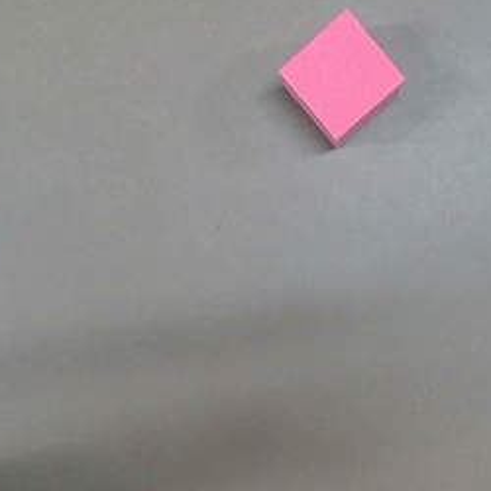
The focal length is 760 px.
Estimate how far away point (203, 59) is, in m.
0.55
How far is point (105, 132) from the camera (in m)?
0.56
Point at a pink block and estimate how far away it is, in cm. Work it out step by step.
Location: (342, 77)
Endpoints: (307, 109), (377, 46)
Size in pixels = sqrt((377 - 307)**2 + (109 - 46)**2) = 94 px
Actual size ~ 6.0 cm
Distance = focal length * actual size / size in pixels = 760 * 6.0 / 94 = 48.5 cm
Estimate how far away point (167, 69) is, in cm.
55.4
